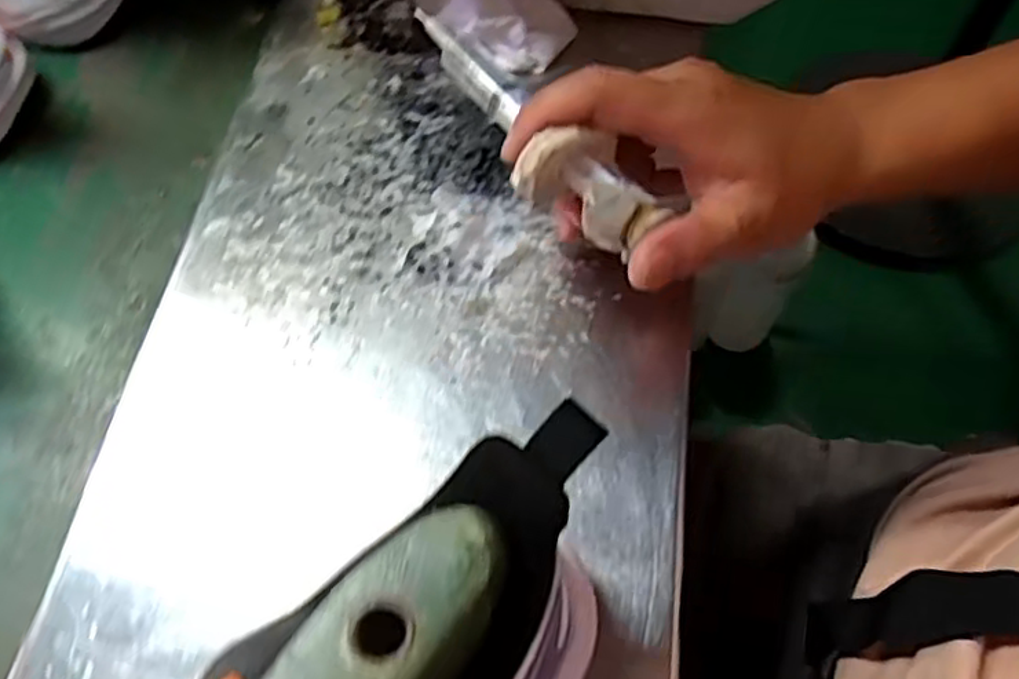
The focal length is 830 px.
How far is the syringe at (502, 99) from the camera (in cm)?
32.9
